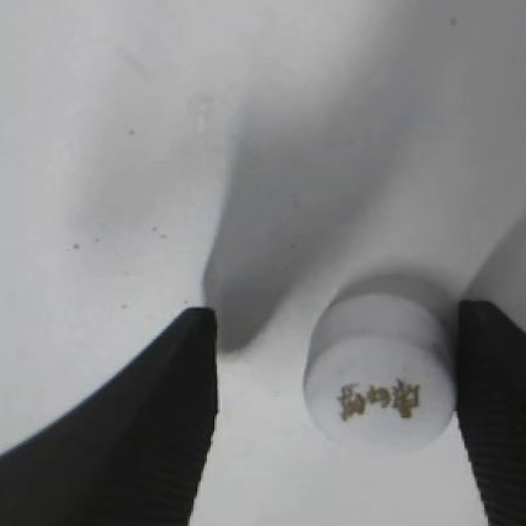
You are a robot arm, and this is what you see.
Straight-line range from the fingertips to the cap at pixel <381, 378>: 1.6 cm.
